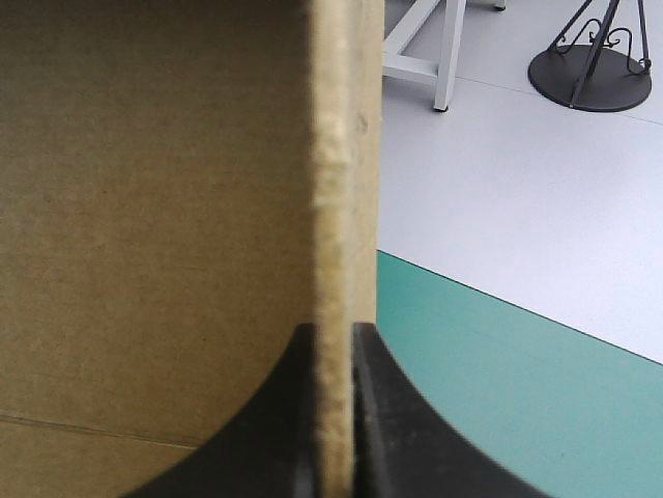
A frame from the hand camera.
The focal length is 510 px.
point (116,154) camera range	173 millimeters
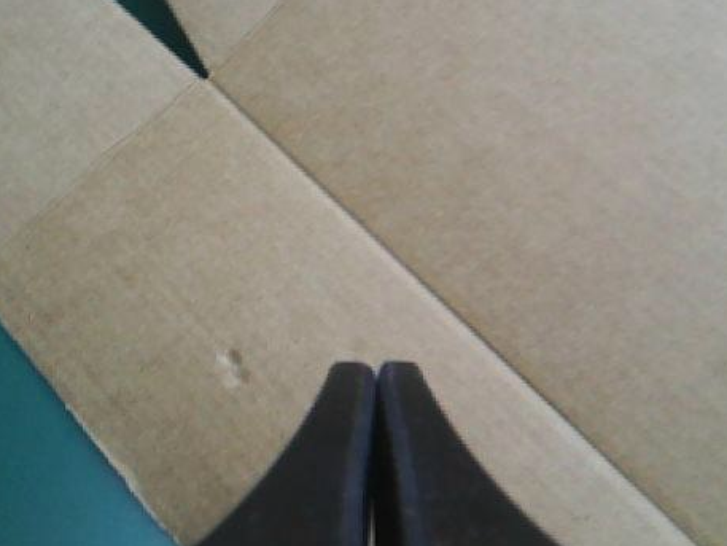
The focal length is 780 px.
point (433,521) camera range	79 millimeters
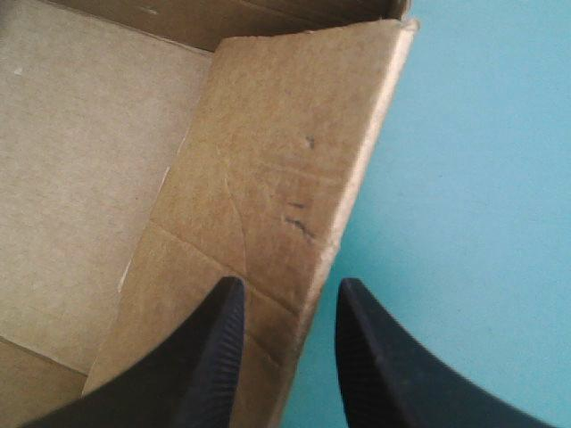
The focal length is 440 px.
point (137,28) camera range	231 millimeters
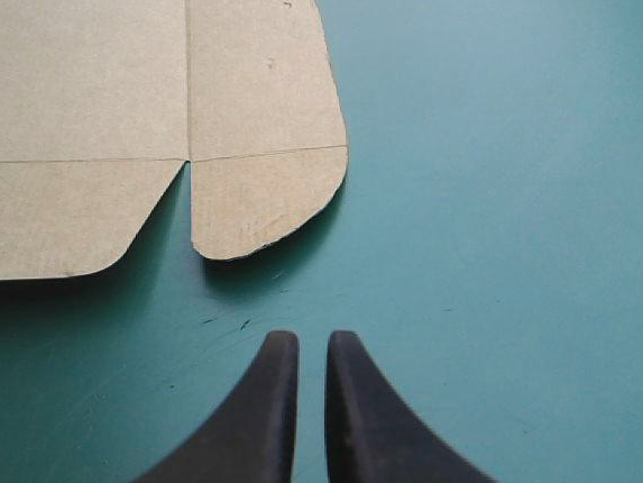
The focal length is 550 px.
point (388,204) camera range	314 millimeters
